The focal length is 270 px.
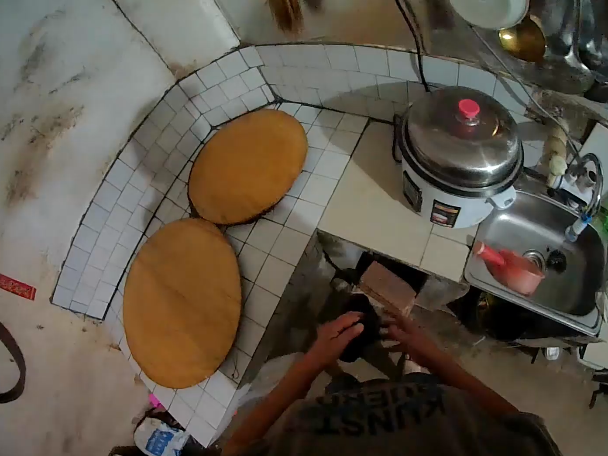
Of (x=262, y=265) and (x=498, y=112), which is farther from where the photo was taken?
(x=262, y=265)

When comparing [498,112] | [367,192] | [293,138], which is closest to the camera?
[498,112]

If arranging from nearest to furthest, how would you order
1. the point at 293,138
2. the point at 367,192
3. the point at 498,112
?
the point at 498,112 → the point at 367,192 → the point at 293,138

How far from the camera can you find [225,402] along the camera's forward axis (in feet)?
2.195

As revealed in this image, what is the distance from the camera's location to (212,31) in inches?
29.83

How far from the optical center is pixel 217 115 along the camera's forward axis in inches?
43.75

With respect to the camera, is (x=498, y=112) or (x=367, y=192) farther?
(x=367, y=192)

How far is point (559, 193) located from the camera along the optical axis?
0.536 meters

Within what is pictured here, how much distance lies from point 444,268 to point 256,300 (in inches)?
20.78

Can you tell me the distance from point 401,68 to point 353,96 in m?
0.232

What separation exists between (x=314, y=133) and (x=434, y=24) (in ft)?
1.851

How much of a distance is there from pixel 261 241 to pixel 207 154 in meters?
0.477

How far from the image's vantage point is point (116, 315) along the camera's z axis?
1.002 metres

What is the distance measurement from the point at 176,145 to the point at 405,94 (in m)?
0.951

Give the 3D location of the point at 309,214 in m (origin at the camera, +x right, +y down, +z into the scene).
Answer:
(0.015, -0.041, 0.817)

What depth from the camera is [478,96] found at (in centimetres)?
44.3

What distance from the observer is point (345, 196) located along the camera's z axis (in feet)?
2.655

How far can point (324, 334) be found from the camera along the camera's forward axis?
0.457 m

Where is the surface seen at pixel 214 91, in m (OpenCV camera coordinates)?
(-0.389, -0.578, 0.998)

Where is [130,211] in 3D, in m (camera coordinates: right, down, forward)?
(-0.747, -0.067, 0.983)

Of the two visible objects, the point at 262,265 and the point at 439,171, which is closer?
the point at 439,171

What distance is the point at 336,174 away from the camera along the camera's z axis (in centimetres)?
84.5

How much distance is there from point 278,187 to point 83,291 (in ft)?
3.185
